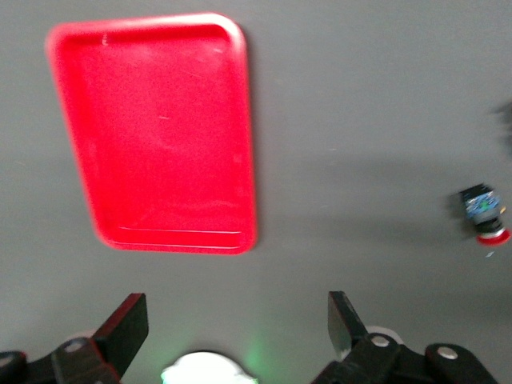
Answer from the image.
Which way, up or down in its own camera frame, should the end effector shift to point directly at the shallow red plastic tray at pixel 154,88?
up

Question for the scene: gripper goes 10 cm ahead in its facing direction — is the shallow red plastic tray at pixel 154,88 still beyond it? Reply YES or NO.
YES

Is the shallow red plastic tray at pixel 154,88 on the gripper's right or left side?
left

